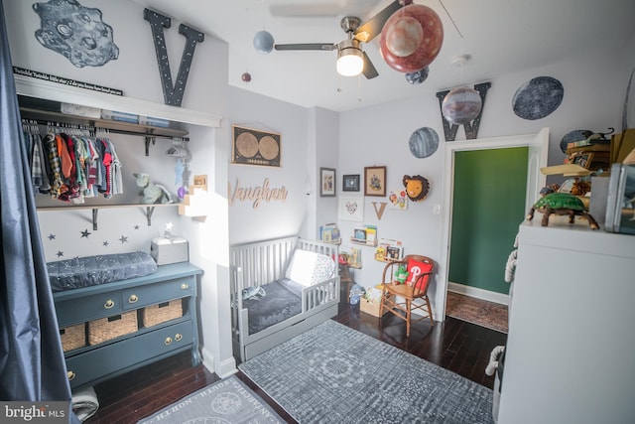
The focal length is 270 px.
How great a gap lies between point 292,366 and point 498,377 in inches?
59.6

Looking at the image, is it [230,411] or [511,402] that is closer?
[511,402]

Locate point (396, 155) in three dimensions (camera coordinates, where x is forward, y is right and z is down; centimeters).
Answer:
(337, 97, -70)

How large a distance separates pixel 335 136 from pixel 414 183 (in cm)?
136

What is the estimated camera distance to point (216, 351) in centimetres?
221

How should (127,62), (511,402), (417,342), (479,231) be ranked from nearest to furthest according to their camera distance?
(511,402)
(127,62)
(417,342)
(479,231)

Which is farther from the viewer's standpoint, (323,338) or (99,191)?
(323,338)

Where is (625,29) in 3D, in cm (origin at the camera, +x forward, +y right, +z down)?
(183, 206, -122)

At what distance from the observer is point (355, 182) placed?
148 inches

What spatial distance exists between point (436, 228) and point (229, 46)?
8.89 ft

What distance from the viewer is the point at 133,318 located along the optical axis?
6.51 feet

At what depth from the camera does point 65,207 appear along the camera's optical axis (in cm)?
181

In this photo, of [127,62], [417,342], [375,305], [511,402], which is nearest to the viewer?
[511,402]

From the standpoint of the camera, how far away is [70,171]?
1.72 meters

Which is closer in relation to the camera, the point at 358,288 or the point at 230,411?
the point at 230,411

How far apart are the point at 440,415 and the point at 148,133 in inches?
118

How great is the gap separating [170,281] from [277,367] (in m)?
1.12

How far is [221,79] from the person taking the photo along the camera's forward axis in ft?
6.97

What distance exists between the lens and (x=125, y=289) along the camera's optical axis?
192cm

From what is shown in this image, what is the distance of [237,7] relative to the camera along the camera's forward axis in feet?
5.45

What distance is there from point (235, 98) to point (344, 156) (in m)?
1.63

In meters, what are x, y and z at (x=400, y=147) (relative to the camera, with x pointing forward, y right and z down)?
(3.33, 1.01, -0.79)

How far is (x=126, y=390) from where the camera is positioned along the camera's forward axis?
6.63ft
